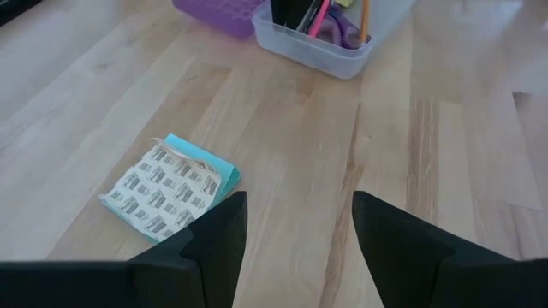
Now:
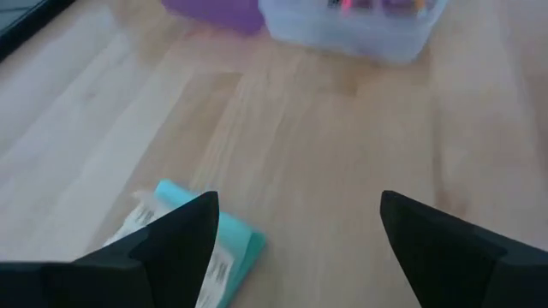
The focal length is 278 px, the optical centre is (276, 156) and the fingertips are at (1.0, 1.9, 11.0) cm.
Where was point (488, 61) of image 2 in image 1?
[398, 86]
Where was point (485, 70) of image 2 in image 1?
[395, 92]
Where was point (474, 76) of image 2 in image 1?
[387, 95]
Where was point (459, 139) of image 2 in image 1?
[368, 131]
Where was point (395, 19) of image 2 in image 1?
[346, 46]
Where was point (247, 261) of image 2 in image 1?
[228, 184]
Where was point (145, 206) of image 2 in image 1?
[159, 148]
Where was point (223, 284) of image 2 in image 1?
[213, 196]
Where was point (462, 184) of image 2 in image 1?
[364, 156]
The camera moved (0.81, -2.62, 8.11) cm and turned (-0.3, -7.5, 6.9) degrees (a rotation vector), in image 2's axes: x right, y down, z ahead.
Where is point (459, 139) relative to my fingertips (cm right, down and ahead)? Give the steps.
In image 1: (368, 131)
Lens distortion: small
With the camera's turn undone = (368, 131) rotated by (0.3, 7.5, -6.9) degrees = (406, 114)
Disparity in x = 406 − 459 = -53 px
Pixels from centre = 406 − 276 = 130 px
Depth = (focal length × move right − pixels from centre × move ahead) / disparity = (278 × 0.81 − 130 × 8.11) / (-53) = (225.18 − 1054.3) / (-53) = -829.12 / (-53) = 15.6 cm
Right of the camera = (x − centre x) × depth / focal length = (459 − 276) × 15.6 / 278 = 10.3 cm
Down from the camera = (y − centre y) × depth / focal length = (139 − 156) × 15.6 / 278 = -1.0 cm
Offset = (right, down, depth) − fingertips = (10.3, -1.0, 15.6) − (1.0, 1.9, 11.0) = (9.3, -2.9, 4.6) cm
Between the fingers? no
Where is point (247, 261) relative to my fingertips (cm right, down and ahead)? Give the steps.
In image 1: (228, 184)
Lens distortion: small
With the camera's turn undone = (228, 184) rotated by (0.3, 7.5, -6.9) degrees = (268, 185)
Disparity in y = 185 − 261 = -76 px
Pixels from centre = 185 − 156 = 29 px
Depth = (focal length × move down − pixels from centre × move ahead) / disparity = (278 × (-2.62) − 29 × 8.11) / (-76) = (-728.36 − 235.19) / (-76) = -963.55 / (-76) = 12.7 cm
Right of the camera = (x − centre x) × depth / focal length = (247 − 276) × 12.7 / 278 = -1.3 cm
Down from the camera = (y − centre y) × depth / focal length = (261 − 156) × 12.7 / 278 = 4.8 cm
Offset = (right, down, depth) − fingertips = (-1.3, 4.8, 12.7) − (1.0, 1.9, 11.0) = (-2.3, 2.9, 1.7) cm
Between the fingers? no
